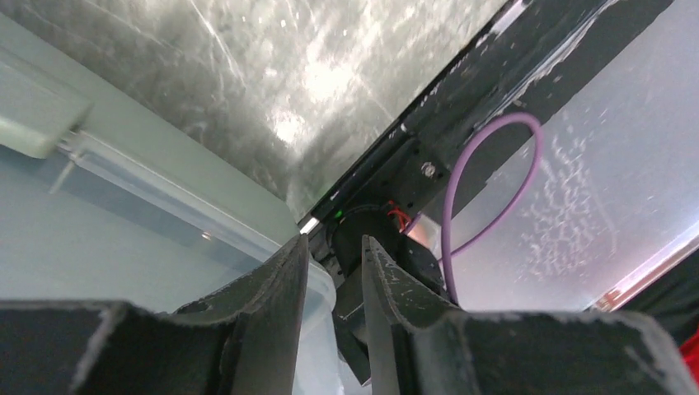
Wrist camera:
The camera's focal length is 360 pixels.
From the surface at column 566, row 172, how far is the surface at column 616, row 279?
Answer: 29.1 centimeters
The surface at column 73, row 76 and the surface at column 616, row 279: how much farther off is the second one?
Answer: 35.8 centimeters
The surface at column 471, row 166: how much farther than the surface at column 310, row 65?
Answer: 8.8 centimeters
What's the distance from my viewpoint to the surface at column 58, row 29?
Answer: 21.2 centimeters
Between the surface at column 73, row 76 and the surface at column 221, row 215, how far is it?
Answer: 11.8 centimeters
Relative to the camera, is the surface at column 566, row 172 nearer than the surface at column 221, row 215? Reply YES or NO.
Answer: NO
